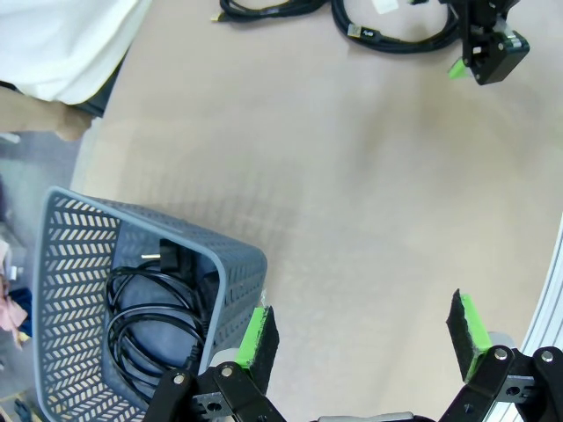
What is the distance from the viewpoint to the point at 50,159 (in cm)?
159.5

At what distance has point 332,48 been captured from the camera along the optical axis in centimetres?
32.0

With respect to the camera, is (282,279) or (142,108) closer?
(282,279)

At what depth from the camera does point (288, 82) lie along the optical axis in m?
0.331

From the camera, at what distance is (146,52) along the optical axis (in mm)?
381

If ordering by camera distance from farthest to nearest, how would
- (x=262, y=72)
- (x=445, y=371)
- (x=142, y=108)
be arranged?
1. (x=142, y=108)
2. (x=262, y=72)
3. (x=445, y=371)

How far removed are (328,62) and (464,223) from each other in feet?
0.732

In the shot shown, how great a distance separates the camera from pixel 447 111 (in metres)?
0.289

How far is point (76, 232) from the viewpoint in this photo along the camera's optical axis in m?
0.306

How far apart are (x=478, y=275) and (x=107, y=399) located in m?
0.495

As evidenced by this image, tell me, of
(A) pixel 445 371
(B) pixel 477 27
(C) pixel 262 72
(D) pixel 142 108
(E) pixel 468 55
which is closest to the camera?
(B) pixel 477 27

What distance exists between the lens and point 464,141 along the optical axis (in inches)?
11.21

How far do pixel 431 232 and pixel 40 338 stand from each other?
0.444m

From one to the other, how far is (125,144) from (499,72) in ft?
1.392

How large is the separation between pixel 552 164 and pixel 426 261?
0.190 meters

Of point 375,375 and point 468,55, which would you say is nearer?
point 468,55

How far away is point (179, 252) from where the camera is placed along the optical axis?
0.318m

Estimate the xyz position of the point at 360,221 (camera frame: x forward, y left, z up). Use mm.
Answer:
(309, -77, -6)

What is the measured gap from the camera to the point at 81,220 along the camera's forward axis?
0.308 metres

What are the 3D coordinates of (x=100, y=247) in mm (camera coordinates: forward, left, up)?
(348, 224, -39)

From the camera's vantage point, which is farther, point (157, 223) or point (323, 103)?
point (323, 103)

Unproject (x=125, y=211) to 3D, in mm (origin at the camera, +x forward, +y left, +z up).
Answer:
(247, 132, 4)

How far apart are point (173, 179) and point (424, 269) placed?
294 millimetres
